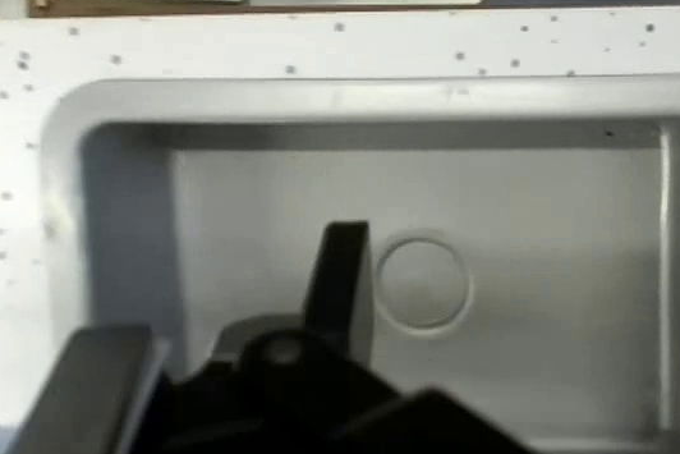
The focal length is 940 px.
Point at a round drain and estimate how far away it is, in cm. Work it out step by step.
Location: (421, 284)
Edges: (423, 234), (423, 333)
Size in pixels = 333 − 234 = 99 px
True size ≈ 4.3 cm
Distance from the camera = focal length × true size ÷ size in pixels = 940 × 4.3 ÷ 99 = 40.8 cm
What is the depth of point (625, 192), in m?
0.38
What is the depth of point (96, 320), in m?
0.33
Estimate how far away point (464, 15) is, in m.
0.31
